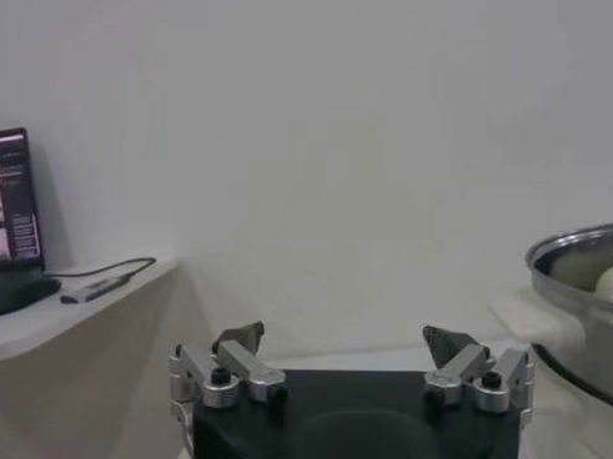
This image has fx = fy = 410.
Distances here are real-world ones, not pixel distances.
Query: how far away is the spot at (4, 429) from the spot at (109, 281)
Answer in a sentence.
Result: The vector from the spot at (109, 281) to the spot at (4, 429) has a length of 0.565m.
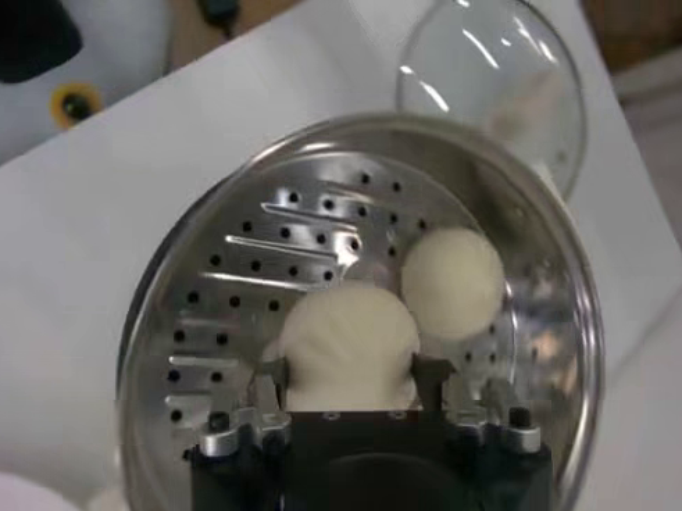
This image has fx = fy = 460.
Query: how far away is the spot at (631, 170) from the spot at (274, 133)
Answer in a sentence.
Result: The vector from the spot at (274, 133) to the spot at (631, 170) has a length of 0.519m.
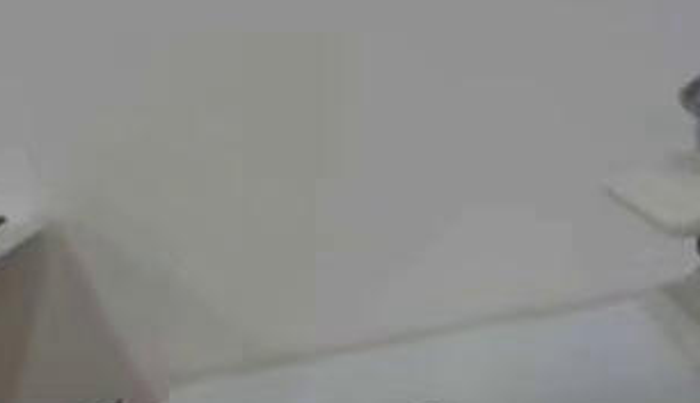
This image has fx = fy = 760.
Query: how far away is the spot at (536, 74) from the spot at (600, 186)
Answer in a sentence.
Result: The vector from the spot at (600, 186) to the spot at (536, 74) has a length of 0.113m.
